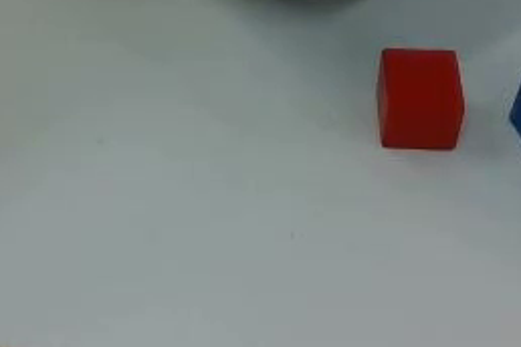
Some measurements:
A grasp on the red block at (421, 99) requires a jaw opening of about 3.1 centimetres.
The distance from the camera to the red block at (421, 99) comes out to 47.5 centimetres.
